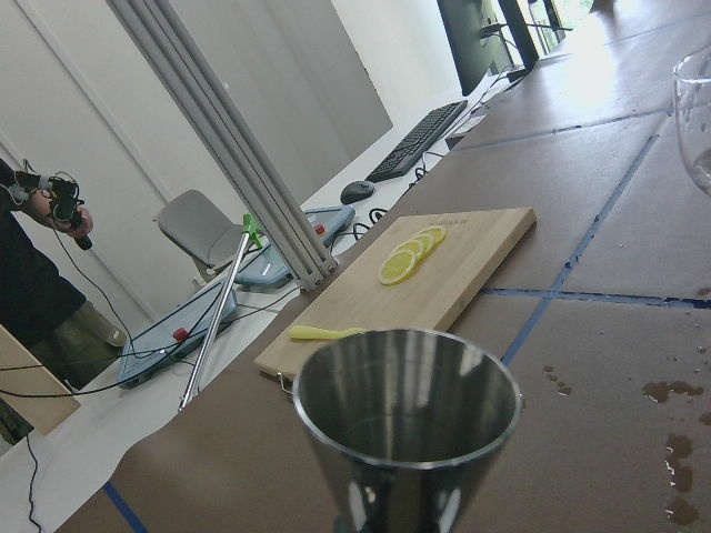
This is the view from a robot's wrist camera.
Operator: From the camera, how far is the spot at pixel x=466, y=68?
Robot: Approximately 45.1 inches.
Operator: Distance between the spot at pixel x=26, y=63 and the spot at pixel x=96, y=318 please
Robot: Roughly 53.7 inches in a straight line.
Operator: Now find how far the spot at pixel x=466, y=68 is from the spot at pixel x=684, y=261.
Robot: About 32.1 inches.
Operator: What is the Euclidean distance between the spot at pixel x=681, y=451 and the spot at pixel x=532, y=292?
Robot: Roughly 8.8 inches.
